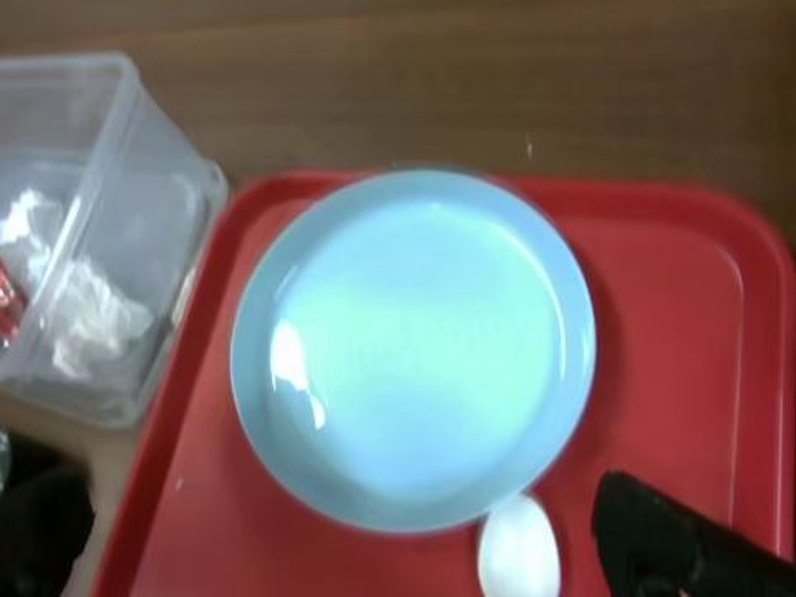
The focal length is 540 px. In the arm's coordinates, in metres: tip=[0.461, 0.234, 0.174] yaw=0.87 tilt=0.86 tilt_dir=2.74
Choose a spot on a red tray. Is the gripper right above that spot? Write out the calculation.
Red tray: at (687, 423)
Spot straight below the gripper: (456, 508)
Gap right in the image ≈ 0.100 m
Gap up in the image ≈ 0.035 m
Image right, in the arm's axes = (cos(yaw), sin(yaw)) = (cos(0.87), sin(0.87)) = (0.645, 0.764)
Image up, in the arm's axes = (-sin(yaw), cos(yaw)) = (-0.764, 0.645)
Move = gap right × image right + gap up × image up = 0.100 × (0.645, 0.764) + 0.035 × (-0.764, 0.645) = (0.038, 0.099) m
Goal = tip + move = (0.461, 0.234) + (0.038, 0.099) = (0.499, 0.333) m
Distance to move = √(0.038² + 0.099²) = 0.106 m
Lined up (within 0.02 m)? 0.106 ≥ 0.02, so no
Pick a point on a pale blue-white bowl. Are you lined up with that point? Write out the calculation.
Pale blue-white bowl: at (412, 367)
Spot straight below the gripper: (456, 508)
Gap right in the image ≈ -0.020 m
Gap up in the image ≈ 0.070 m
Image right, in the arm's axes = (cos(yaw), sin(yaw)) = (cos(0.87), sin(0.87)) = (0.645, 0.764)
Image up, in the arm's axes = (-sin(yaw), cos(yaw)) = (-0.764, 0.645)
Move = gap right × image right + gap up × image up = -0.020 × (0.645, 0.764) + 0.070 × (-0.764, 0.645) = (-0.066, 0.030) m
Goal = tip + move = (0.461, 0.234) + (-0.066, 0.030) = (0.395, 0.264) m
Distance to move = √((-0.066)² + 0.030²) = 0.072 m
Lined up (within 0.02 m)? 0.072 ≥ 0.02, so no
